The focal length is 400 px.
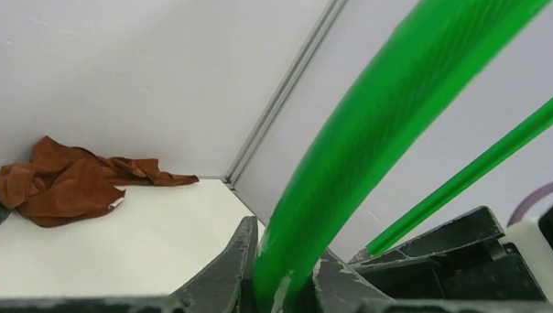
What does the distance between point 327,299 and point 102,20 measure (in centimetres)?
64.8

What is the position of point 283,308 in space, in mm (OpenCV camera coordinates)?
(2, 38, 96)

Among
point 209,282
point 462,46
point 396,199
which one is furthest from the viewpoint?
point 396,199

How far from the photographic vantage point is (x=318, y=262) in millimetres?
94

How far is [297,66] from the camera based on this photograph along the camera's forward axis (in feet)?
3.18

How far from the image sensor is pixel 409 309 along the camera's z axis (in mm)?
33

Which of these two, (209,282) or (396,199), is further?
(396,199)

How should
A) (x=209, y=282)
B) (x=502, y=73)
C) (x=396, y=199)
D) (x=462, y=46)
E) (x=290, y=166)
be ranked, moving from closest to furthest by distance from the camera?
(x=462, y=46) → (x=209, y=282) → (x=502, y=73) → (x=396, y=199) → (x=290, y=166)

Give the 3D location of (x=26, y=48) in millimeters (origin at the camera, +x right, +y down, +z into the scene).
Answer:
(-350, -150, 563)

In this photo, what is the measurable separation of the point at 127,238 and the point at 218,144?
0.38 meters

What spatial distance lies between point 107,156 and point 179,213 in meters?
0.18

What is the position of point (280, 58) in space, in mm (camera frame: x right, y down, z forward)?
(10, -228, 929)

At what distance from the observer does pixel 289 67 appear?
96.7cm

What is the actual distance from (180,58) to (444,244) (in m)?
0.62

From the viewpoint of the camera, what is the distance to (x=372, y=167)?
72 mm

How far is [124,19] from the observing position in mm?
633

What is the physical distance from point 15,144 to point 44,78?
11.9cm

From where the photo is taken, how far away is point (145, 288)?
560mm

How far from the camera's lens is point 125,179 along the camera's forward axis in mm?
748

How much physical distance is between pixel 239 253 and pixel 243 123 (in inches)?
34.94

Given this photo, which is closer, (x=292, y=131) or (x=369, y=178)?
(x=369, y=178)

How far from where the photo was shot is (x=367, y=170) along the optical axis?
0.07 metres

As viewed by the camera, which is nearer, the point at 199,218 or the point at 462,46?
the point at 462,46
